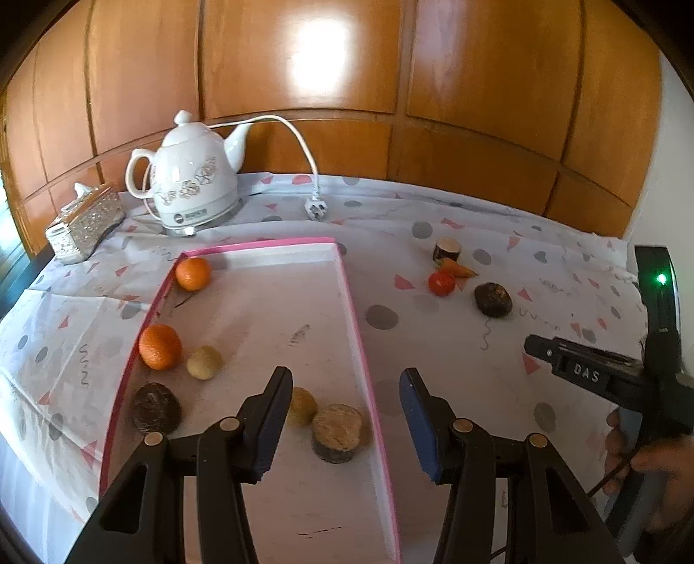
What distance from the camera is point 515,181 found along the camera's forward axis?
17.47 inches

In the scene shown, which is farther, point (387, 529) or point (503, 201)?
point (503, 201)

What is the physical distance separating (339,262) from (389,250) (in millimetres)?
96

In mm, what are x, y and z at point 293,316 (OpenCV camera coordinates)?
(-48, 13, 244)

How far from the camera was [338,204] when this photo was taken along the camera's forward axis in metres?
0.438

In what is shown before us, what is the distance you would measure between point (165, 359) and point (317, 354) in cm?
12.7

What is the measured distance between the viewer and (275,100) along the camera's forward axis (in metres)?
0.374

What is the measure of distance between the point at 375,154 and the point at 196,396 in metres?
0.478

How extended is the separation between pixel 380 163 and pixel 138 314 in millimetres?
468

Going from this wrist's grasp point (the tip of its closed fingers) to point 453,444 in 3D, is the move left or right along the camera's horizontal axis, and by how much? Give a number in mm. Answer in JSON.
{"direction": "right", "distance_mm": 34}

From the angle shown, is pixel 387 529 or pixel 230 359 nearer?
pixel 387 529

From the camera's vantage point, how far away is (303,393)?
16.6 centimetres

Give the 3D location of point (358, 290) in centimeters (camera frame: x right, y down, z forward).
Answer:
(1.4, -1.2, 27.6)

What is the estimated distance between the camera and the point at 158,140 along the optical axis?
408mm

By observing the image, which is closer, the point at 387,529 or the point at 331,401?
the point at 387,529

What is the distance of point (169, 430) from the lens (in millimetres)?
143

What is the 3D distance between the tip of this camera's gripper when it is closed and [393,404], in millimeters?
80

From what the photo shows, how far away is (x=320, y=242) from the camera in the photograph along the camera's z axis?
0.958ft

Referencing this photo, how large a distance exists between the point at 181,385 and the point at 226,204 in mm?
308

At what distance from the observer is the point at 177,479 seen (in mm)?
57

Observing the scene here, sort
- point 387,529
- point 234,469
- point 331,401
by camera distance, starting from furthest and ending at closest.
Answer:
point 331,401 > point 387,529 > point 234,469

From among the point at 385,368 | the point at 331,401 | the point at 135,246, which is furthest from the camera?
the point at 135,246

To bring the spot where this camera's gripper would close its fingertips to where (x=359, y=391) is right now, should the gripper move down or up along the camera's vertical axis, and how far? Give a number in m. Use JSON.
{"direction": "down", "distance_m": 0.032}

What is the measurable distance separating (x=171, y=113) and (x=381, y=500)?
69.4 centimetres

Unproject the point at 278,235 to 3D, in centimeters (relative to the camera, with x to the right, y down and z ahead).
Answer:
(-8.7, -8.8, 33.8)

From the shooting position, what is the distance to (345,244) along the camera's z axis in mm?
335

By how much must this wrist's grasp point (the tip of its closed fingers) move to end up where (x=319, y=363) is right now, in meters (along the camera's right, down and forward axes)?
(-0.020, 0.014, 0.078)
